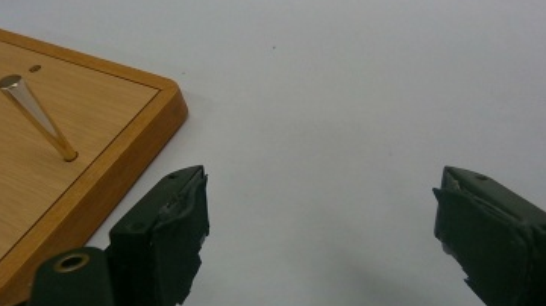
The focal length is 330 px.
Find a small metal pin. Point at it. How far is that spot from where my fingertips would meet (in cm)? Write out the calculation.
Where the fingertips would meet: pixel (319, 187), depth ≈ 11.2 cm
Small metal pin: pixel (11, 84), depth ≈ 11.4 cm
Forward = object depth - fingertip depth = 11.4 - 11.2 = 0.2 cm
Right of the fingertips ≈ -10.7 cm
Down from the fingertips ≈ -3.6 cm
Distance = √(forward² + right² + down²) = √(0.2² + (-10.7)² + (-3.6)²) = 11.3 cm
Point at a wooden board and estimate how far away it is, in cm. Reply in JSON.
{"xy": [44, 199], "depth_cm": 13.3}
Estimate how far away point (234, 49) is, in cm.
22.2
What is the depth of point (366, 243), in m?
0.14
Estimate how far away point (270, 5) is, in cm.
25.2
